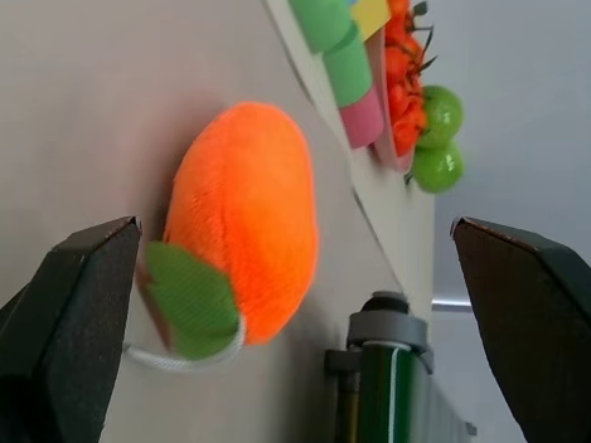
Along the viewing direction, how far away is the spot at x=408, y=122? 46.0 cm
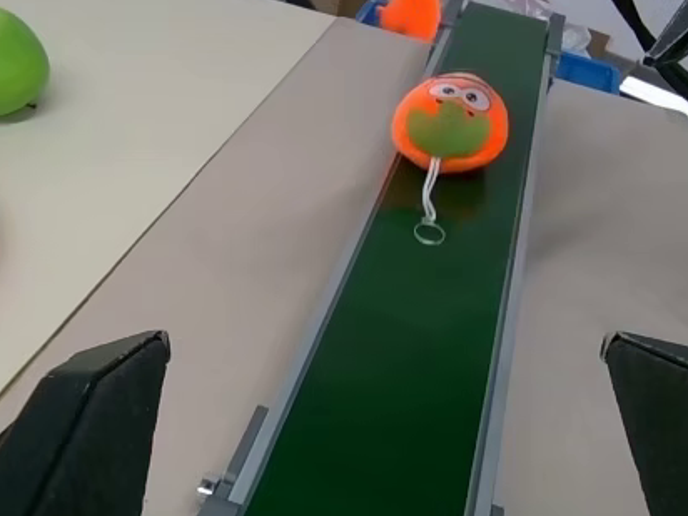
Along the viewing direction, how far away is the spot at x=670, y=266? 47.0 cm
